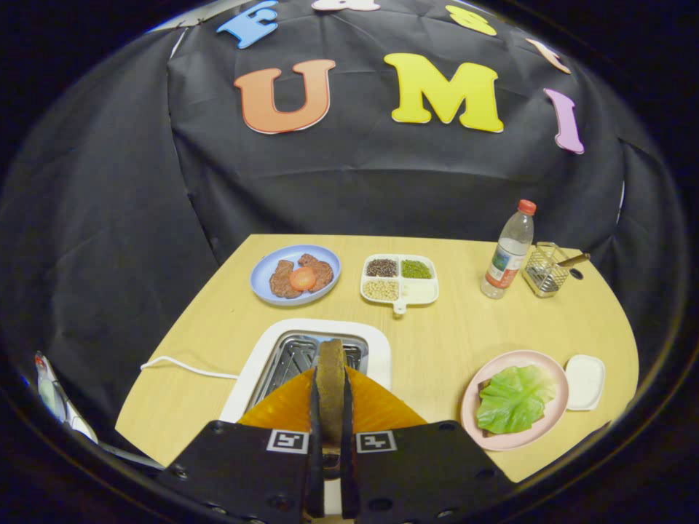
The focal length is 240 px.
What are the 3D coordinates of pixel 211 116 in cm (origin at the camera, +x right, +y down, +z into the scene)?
(-42.4, -53.0, 49.1)

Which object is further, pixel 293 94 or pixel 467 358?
pixel 293 94

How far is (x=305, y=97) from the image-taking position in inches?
19.63

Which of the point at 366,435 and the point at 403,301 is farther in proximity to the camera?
the point at 403,301

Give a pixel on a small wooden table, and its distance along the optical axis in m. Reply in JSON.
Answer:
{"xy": [436, 342], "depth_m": 0.361}

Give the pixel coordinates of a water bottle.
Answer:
[508, 251]

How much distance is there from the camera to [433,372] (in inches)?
12.17

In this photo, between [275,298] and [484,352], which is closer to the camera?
[484,352]

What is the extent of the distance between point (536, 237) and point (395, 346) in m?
0.807

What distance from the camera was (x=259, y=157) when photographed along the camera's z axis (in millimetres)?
611

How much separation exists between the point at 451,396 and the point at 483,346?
0.419ft

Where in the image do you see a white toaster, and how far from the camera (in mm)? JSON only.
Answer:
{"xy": [261, 364], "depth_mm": 173}

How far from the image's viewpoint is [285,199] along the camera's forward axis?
2.308ft

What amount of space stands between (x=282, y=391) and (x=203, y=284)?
839mm

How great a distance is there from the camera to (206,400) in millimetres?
250

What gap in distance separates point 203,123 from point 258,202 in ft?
1.272

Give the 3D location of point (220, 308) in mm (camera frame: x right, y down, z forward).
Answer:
(-275, 112, 437)

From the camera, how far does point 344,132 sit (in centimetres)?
57.3

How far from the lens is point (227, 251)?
2.665 feet

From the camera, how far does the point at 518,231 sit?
1.115 ft
